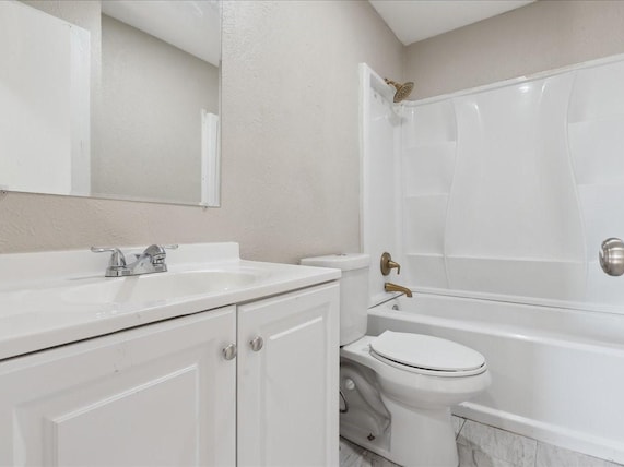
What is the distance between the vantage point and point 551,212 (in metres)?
2.03

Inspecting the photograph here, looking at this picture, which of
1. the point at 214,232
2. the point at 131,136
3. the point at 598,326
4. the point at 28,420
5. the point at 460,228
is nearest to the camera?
the point at 28,420

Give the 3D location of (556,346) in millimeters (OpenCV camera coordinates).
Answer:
(1112, 513, 1445)

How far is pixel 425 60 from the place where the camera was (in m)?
2.54

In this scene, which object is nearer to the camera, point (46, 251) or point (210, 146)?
point (46, 251)

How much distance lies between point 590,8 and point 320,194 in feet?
6.66

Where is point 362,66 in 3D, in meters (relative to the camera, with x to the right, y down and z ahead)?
(0.32, -1.05, 2.03)

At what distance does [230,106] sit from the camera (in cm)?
125

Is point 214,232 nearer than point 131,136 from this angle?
No

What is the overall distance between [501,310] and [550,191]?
0.83 m

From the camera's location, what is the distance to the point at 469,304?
7.39 feet

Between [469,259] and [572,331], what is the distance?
0.71 meters

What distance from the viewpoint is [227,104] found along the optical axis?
1243 millimetres

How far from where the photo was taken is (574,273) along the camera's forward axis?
6.37ft

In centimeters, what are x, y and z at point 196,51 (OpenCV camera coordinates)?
(-41, -65, 117)

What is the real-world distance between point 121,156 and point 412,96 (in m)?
2.28

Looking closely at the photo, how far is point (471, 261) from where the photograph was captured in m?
2.29

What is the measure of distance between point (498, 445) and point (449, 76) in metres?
2.36

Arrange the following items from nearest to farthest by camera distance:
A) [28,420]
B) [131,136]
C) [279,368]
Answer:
[28,420]
[279,368]
[131,136]

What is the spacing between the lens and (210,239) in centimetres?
119

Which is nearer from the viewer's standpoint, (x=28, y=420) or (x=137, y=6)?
(x=28, y=420)

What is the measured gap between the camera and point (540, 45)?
210 centimetres

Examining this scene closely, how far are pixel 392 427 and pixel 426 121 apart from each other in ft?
6.93
